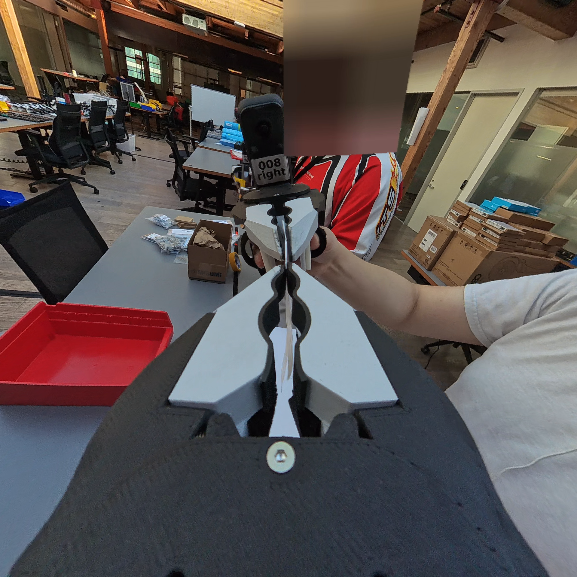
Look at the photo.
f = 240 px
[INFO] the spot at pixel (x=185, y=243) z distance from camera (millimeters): 1281
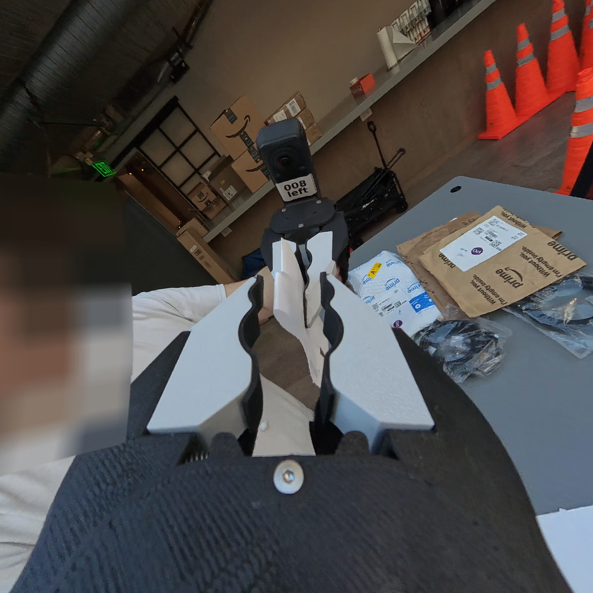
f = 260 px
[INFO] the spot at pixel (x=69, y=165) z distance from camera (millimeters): 3575
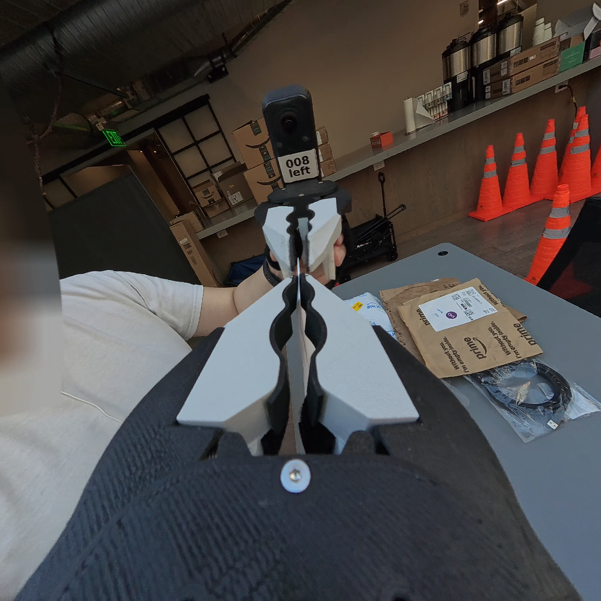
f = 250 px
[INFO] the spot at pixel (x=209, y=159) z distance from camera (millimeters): 4284
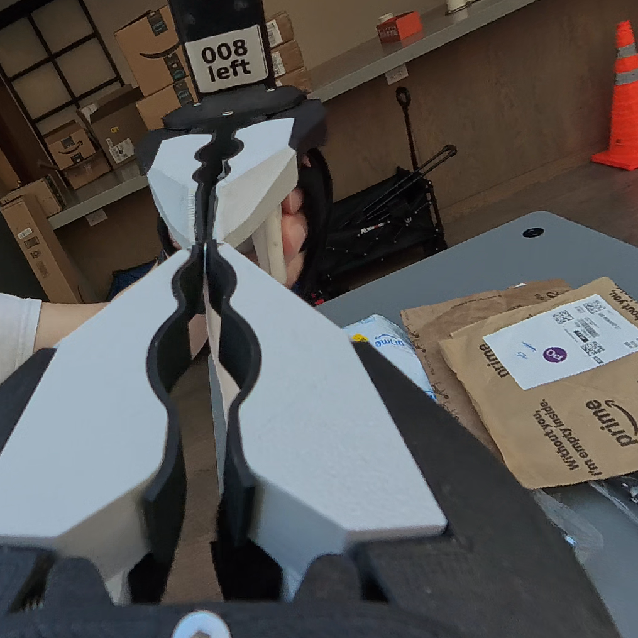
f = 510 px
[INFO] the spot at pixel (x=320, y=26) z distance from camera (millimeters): 4473
